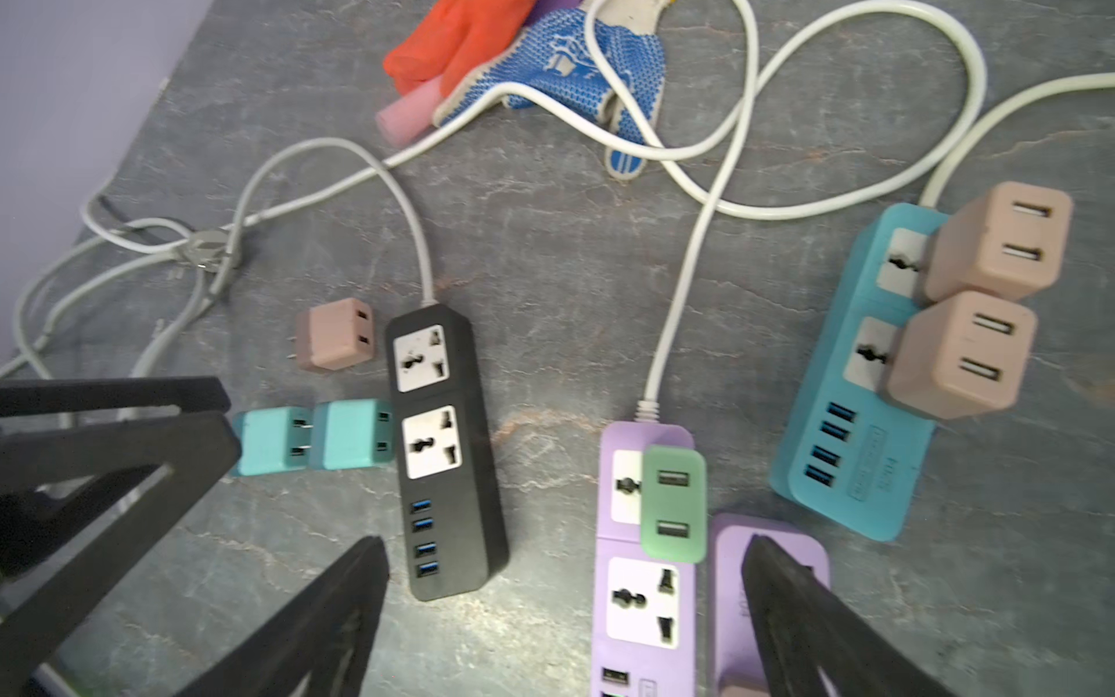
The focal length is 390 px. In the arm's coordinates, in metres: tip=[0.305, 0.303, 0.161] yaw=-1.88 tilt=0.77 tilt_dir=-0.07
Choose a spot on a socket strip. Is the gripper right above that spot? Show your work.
Socket strip: at (455, 533)
Where the gripper would land: (610, 502)
Offset right in the image ≈ -0.087 m
Offset up in the image ≈ -0.016 m
Image right, in the arm's axes = (cos(yaw), sin(yaw)) = (cos(-1.88), sin(-1.88)) = (-0.304, -0.953)
Image up, in the arm's axes = (-sin(yaw), cos(yaw)) = (0.953, -0.304)
Move = offset right × image right + offset up × image up = -0.087 × (-0.304, -0.953) + (-0.016) × (0.953, -0.304) = (0.011, 0.088) m
Goal = tip + move = (0.305, 0.303) + (0.011, 0.088) = (0.316, 0.391) m
Length of the move = √(0.011² + 0.088²) = 0.089 m
Lined up (within 0.02 m)? 0.089 ≥ 0.02, so no
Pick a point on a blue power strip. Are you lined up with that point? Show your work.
Blue power strip: at (853, 444)
Where the gripper would land: (610, 502)
Offset right in the image ≈ 0.118 m
Offset up in the image ≈ 0.027 m
Image right, in the arm's axes = (cos(yaw), sin(yaw)) = (cos(-1.88), sin(-1.88)) = (-0.304, -0.953)
Image up, in the arm's axes = (-sin(yaw), cos(yaw)) = (0.953, -0.304)
Move = offset right × image right + offset up × image up = 0.118 × (-0.304, -0.953) + 0.027 × (0.953, -0.304) = (-0.010, -0.121) m
Goal = tip + move = (0.305, 0.303) + (-0.010, -0.121) = (0.295, 0.182) m
Length of the move = √((-0.010)² + (-0.121)²) = 0.121 m
Lined up (within 0.02 m)? 0.121 ≥ 0.02, so no
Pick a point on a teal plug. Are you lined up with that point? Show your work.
Teal plug: at (354, 424)
Where the gripper would land: (610, 502)
Offset right in the image ≈ -0.164 m
Offset up in the image ≈ 0.041 m
Image right, in the arm's axes = (cos(yaw), sin(yaw)) = (cos(-1.88), sin(-1.88)) = (-0.304, -0.953)
Image up, in the arm's axes = (-sin(yaw), cos(yaw)) = (0.953, -0.304)
Move = offset right × image right + offset up × image up = -0.164 × (-0.304, -0.953) + 0.041 × (0.953, -0.304) = (0.089, 0.144) m
Goal = tip + move = (0.305, 0.303) + (0.089, 0.144) = (0.394, 0.447) m
Length of the move = √(0.089² + 0.144²) = 0.169 m
Lined up (within 0.02 m)? 0.169 ≥ 0.02, so no
